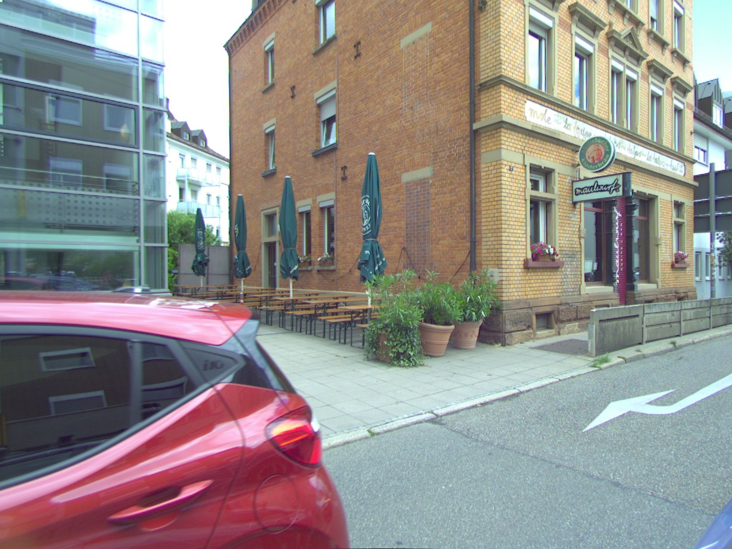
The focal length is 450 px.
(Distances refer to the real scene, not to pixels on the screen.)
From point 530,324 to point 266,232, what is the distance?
11756mm

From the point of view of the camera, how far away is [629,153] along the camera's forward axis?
12.2 meters

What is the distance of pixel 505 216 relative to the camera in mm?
8983

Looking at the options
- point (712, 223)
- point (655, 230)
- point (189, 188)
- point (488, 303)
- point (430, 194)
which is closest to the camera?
point (488, 303)

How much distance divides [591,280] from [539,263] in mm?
2885

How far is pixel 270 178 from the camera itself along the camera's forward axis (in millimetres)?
17583

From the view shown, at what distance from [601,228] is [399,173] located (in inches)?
227

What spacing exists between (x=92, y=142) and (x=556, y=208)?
31.1ft

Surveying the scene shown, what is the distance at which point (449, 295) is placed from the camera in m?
8.34

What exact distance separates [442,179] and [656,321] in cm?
542

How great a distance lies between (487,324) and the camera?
923 centimetres

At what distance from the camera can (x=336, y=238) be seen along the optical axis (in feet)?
45.6

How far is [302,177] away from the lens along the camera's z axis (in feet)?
51.2

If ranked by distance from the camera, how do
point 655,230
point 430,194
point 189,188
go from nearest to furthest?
point 430,194
point 655,230
point 189,188

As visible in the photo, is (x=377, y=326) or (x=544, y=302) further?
(x=544, y=302)

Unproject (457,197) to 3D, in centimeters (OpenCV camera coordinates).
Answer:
(202, -163, 993)

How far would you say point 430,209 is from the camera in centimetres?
1060

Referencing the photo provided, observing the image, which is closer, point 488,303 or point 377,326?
point 377,326

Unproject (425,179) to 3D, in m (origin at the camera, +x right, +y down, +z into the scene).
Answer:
(1.42, -2.18, 10.72)

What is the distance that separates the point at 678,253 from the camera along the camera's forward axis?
572 inches

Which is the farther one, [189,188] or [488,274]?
[189,188]

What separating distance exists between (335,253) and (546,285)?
21.2 feet

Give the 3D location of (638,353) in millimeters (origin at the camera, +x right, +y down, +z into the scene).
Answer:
(4916, 1379, 8002)
